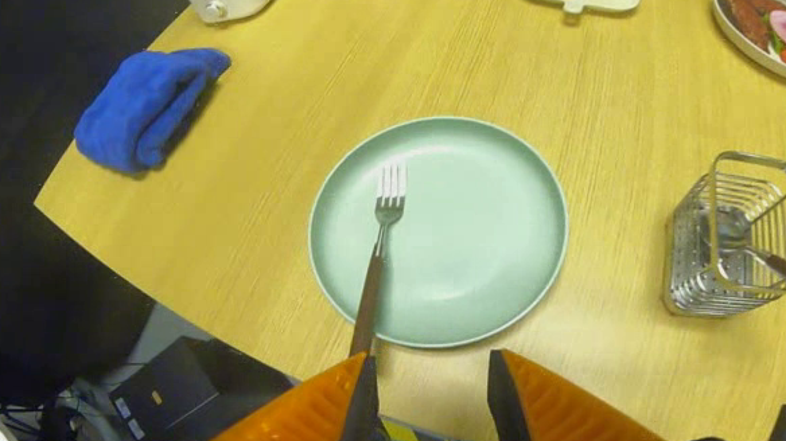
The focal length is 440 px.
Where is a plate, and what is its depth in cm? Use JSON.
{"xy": [491, 223], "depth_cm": 34.5}
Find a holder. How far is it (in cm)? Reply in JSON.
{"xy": [742, 238], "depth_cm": 27.4}
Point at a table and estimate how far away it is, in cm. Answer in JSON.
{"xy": [626, 90], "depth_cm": 40.0}
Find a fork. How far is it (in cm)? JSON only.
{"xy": [378, 260], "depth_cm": 32.2}
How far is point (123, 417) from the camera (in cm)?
64.7
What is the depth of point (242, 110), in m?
0.477
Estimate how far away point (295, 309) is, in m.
0.336
